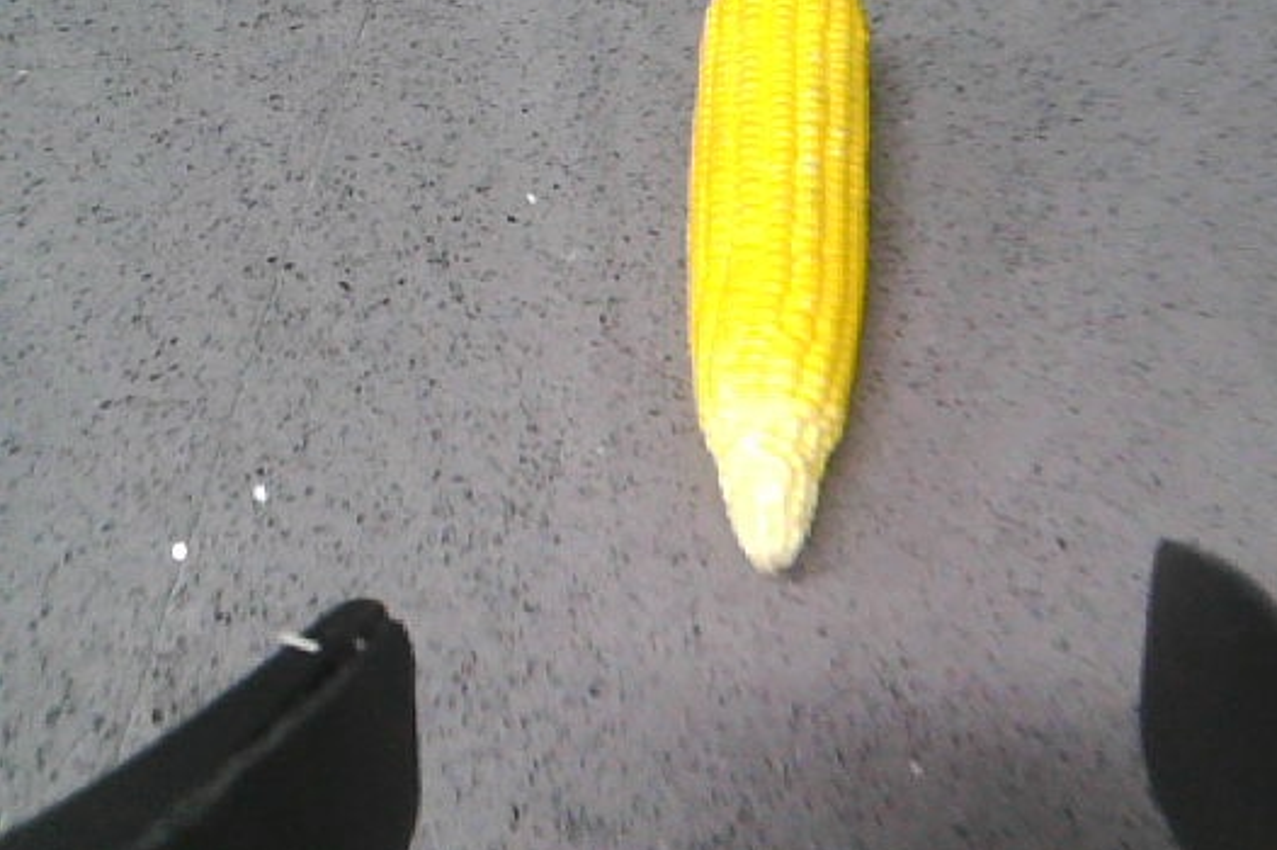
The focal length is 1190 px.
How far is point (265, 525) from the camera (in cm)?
29.2
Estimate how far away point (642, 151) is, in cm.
36.5
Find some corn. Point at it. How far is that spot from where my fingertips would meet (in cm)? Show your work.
Where the fingertips would meet: at (794, 678), depth ~ 11.7 cm
Corn: at (780, 134), depth ~ 31.1 cm
Ahead = object depth - fingertip depth = 31.1 - 11.7 = 19.4 cm
Right of the fingertips ~ 0.1 cm
Down from the fingertips ~ -8.8 cm
Distance = sqrt(ahead**2 + right**2 + down**2) = sqrt(19.4**2 + 0.1**2 + (-8.8)**2) = 21.3 cm
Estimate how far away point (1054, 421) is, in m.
0.326
